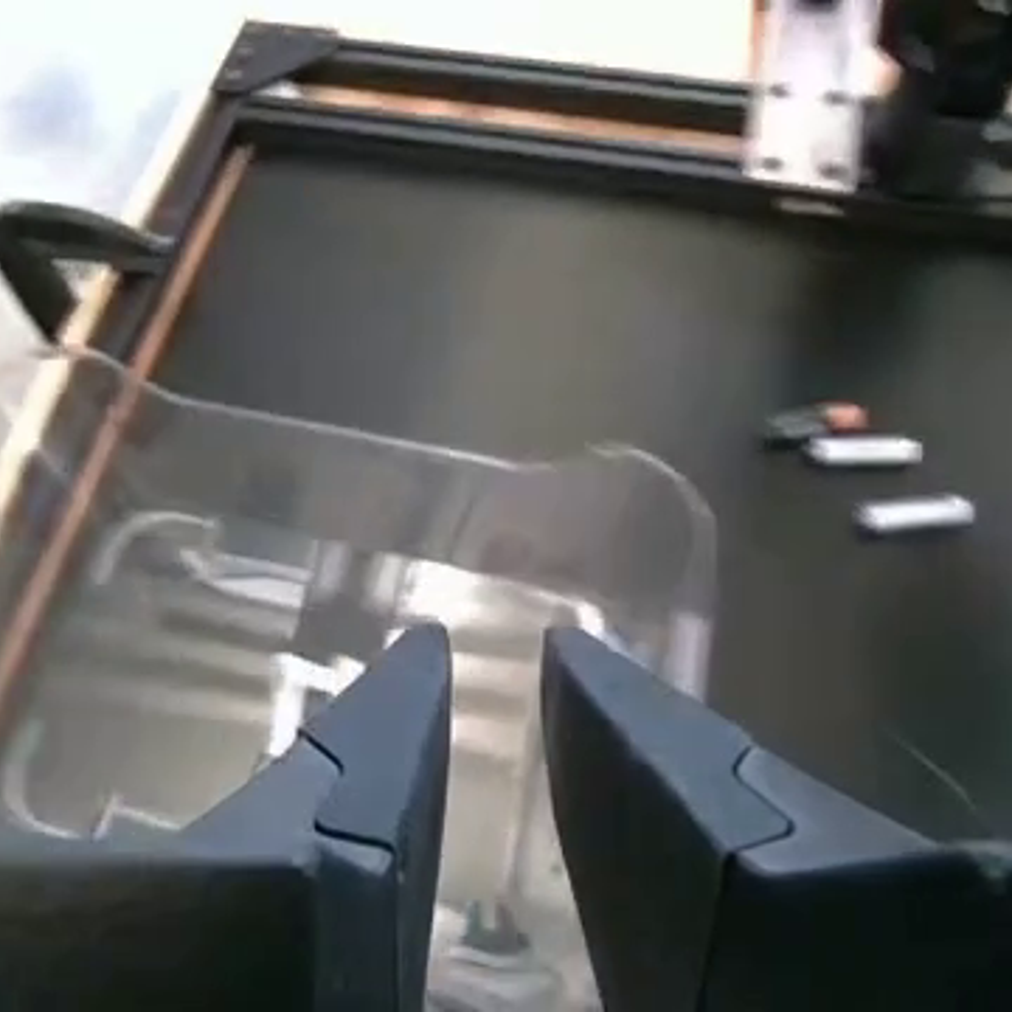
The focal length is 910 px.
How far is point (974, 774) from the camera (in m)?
0.340
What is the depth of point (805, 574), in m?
0.381
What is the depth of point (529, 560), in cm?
39.1
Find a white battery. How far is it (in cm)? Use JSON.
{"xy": [931, 510], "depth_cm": 38.5}
